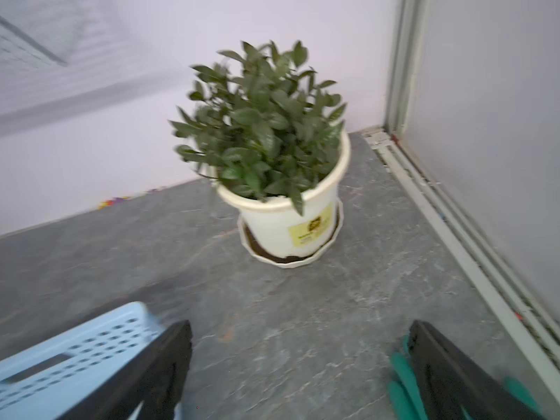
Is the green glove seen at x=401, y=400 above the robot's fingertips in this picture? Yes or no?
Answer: No.
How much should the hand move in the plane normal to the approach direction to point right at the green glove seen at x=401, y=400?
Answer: Right: 0.100 m, then down: 0.170 m.
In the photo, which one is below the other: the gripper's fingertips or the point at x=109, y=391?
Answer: The point at x=109, y=391.
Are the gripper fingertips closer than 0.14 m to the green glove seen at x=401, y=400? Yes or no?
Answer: No.
